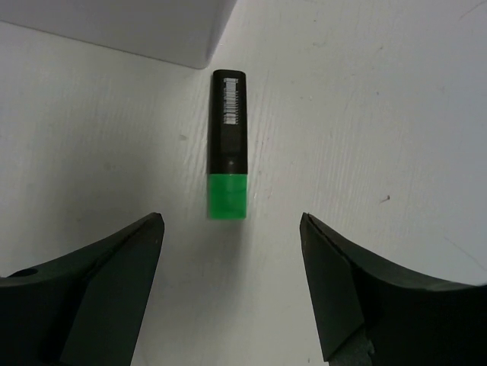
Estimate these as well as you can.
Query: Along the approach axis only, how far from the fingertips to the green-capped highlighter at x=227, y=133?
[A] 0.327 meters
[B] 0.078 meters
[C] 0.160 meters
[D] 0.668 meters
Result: [B]
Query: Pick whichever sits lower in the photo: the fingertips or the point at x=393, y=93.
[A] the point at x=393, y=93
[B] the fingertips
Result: [B]
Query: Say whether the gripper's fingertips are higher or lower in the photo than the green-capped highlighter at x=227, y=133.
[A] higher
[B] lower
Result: [B]
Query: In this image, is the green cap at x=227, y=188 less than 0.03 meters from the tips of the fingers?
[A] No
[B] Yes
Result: [A]
